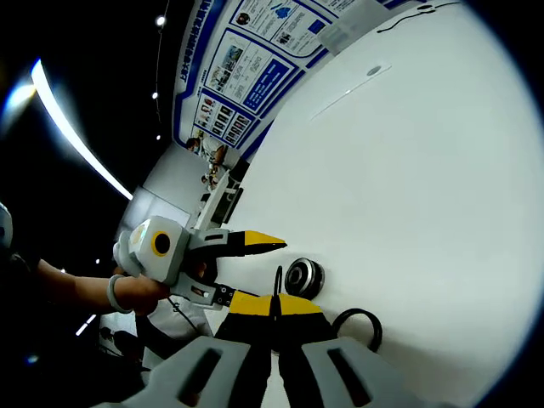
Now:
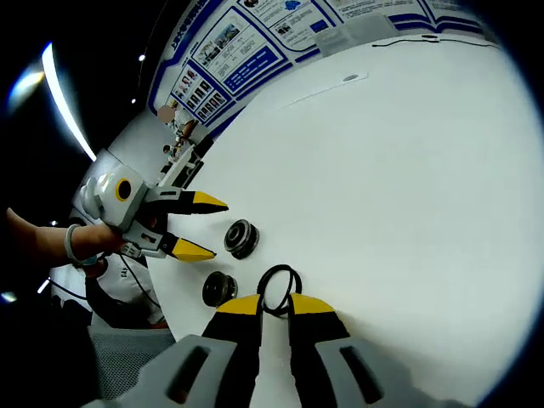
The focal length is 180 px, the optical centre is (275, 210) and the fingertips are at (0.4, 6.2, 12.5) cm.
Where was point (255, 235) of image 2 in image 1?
[320, 273]
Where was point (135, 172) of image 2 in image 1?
[171, 222]
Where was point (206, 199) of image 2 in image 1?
[260, 238]
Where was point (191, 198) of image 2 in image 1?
[242, 240]
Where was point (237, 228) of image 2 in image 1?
[298, 269]
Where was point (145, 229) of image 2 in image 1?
[194, 281]
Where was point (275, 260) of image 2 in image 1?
[348, 301]
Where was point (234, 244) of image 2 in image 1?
[298, 288]
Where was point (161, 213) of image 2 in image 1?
[208, 260]
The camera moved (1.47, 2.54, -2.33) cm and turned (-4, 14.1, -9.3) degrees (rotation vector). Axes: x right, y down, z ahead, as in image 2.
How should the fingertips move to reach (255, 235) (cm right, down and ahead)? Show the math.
Match in image 1: (320, 273)
Lens distortion: too large to triangulate
Estimated depth: about 19.6 cm
Right of the camera: about -2.2 cm
Down from the camera: about 2.9 cm
Offset = (right, down, depth) - fingertips = (-2.2, 2.9, 19.6) - (0.4, 6.2, 12.5) = (-2.6, -3.3, 7.1) cm
Between the fingers? no
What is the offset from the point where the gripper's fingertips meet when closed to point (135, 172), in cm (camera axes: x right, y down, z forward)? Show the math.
Match in image 1: (171, 222)
Lens distortion: too large to triangulate
Estimated depth: about 17.5 cm
Right of the camera: about -17.8 cm
Down from the camera: about -4.7 cm
Offset = (right, down, depth) - fingertips = (-17.8, -4.7, 17.5) - (0.4, 6.2, 12.5) = (-18.2, -10.9, 5.0) cm
Between the fingers? no
